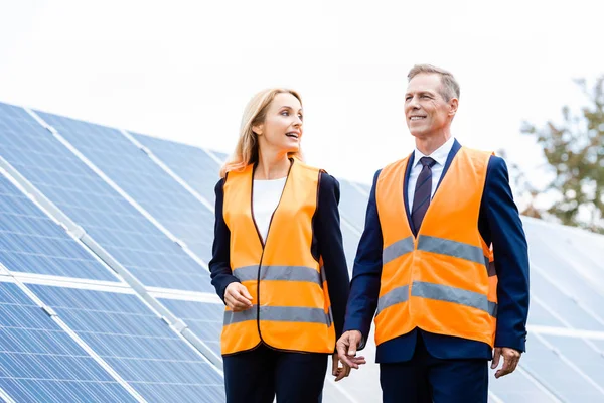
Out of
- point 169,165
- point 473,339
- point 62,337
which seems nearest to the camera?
point 473,339

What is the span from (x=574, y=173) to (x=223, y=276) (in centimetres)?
3806

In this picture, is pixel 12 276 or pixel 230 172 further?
pixel 12 276

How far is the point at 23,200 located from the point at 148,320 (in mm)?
1255

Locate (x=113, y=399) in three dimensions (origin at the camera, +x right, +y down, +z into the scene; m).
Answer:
(-0.94, 0.99, 7.60)

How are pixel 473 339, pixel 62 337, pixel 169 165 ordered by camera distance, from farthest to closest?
pixel 169 165, pixel 62 337, pixel 473 339

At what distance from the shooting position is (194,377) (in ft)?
27.6

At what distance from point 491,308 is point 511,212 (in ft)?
1.36

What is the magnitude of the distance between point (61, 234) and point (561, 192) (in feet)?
115

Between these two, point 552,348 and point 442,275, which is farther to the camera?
point 552,348

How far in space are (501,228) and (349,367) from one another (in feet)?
2.82

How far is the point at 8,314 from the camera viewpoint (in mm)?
7837

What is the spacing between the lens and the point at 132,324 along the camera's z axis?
28.3 feet

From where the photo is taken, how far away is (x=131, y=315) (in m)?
8.74

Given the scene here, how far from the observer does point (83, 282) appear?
882cm

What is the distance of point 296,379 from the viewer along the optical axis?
6.34m

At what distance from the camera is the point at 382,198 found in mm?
6645

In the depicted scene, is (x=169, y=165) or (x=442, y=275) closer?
(x=442, y=275)

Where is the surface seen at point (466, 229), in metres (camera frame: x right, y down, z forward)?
(0.69, 0.12, 6.34)

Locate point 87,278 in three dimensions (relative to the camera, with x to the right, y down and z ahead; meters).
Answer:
(-1.26, 0.45, 8.90)

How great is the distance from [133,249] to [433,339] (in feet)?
12.8

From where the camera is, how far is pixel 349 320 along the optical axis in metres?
6.45

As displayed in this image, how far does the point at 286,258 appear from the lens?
656 cm
